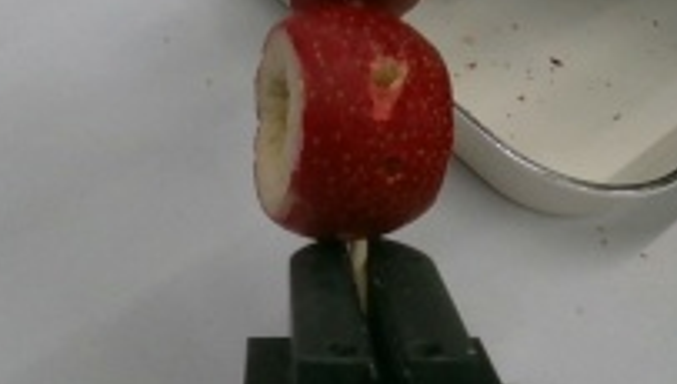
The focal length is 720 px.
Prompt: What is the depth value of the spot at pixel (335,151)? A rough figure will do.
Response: 9 centimetres

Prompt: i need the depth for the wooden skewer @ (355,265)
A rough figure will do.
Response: 10 centimetres

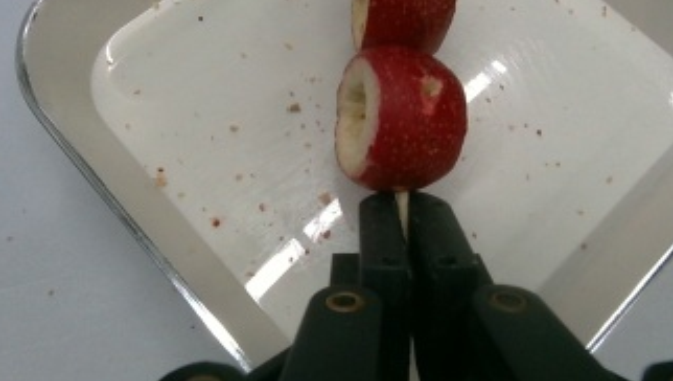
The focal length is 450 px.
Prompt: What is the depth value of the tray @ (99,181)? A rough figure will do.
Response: 10 centimetres

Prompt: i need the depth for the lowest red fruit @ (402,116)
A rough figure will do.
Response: 8 centimetres

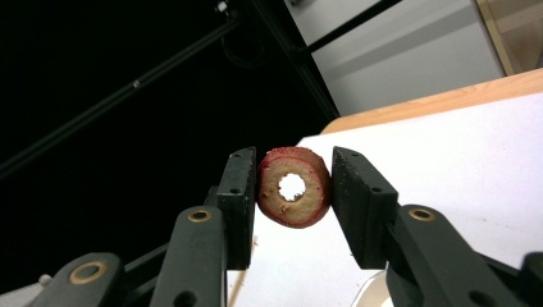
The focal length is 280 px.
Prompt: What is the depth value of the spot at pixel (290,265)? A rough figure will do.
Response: 30 centimetres

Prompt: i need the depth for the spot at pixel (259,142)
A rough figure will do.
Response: 153 centimetres

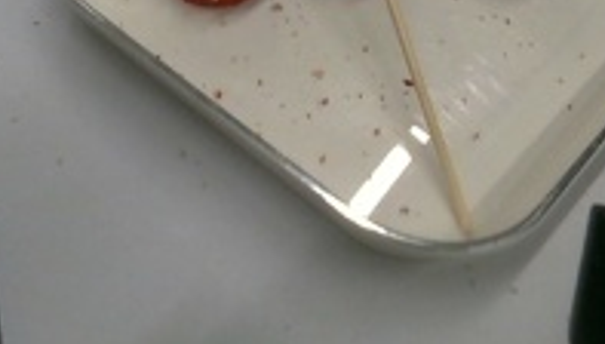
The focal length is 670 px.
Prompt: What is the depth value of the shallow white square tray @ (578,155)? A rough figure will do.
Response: 16 centimetres

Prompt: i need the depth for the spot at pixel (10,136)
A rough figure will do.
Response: 16 centimetres

